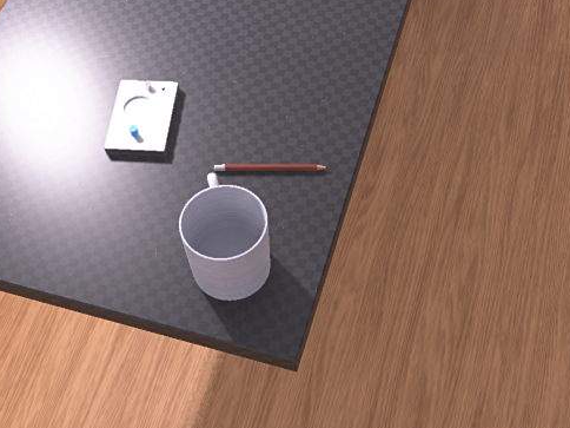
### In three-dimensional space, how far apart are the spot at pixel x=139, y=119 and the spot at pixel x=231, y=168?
about 13.5 cm

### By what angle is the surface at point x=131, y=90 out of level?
about 1°

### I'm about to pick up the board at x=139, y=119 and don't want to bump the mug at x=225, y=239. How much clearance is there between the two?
about 10.0 cm

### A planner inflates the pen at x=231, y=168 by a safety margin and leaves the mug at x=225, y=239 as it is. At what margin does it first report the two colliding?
about 5.6 cm

